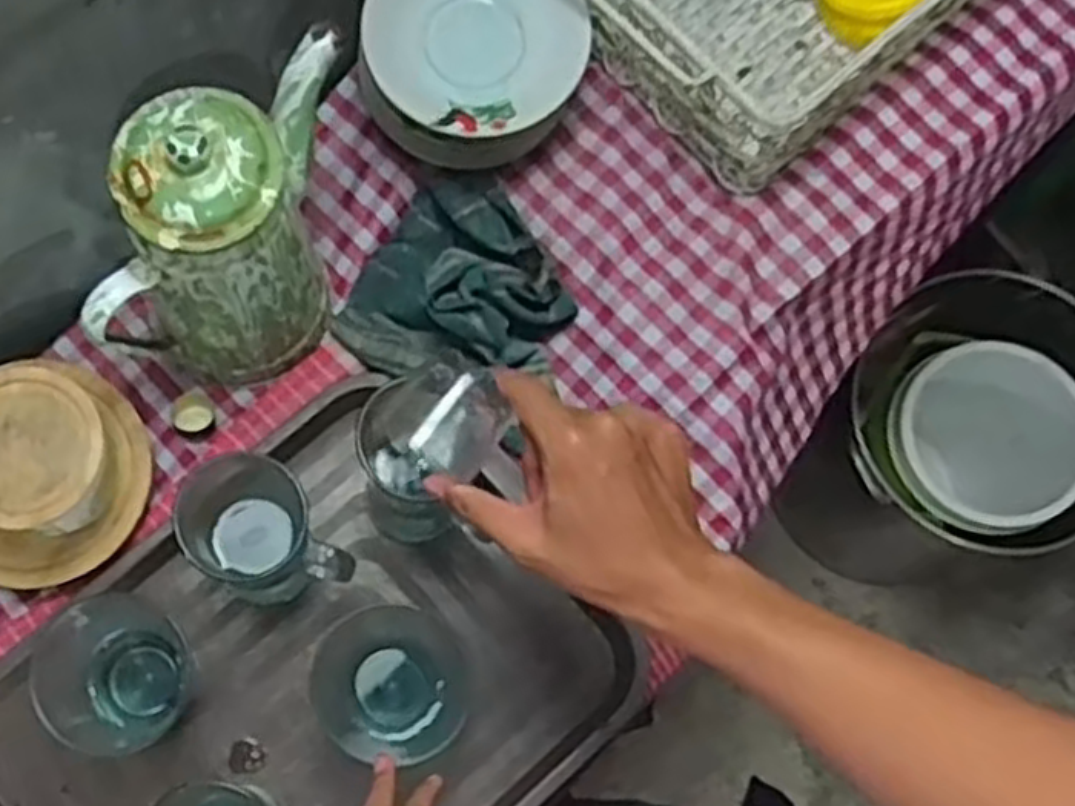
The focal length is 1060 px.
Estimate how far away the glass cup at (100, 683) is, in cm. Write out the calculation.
Edge pixels: (109, 591), (109, 757)
Real size ≈ 10.5 cm
Apparent size = 757 − 591 = 166 px
Distance from the camera = focal length × real size / apparent size = 1060 × 10.5 / 166 = 67.0 cm
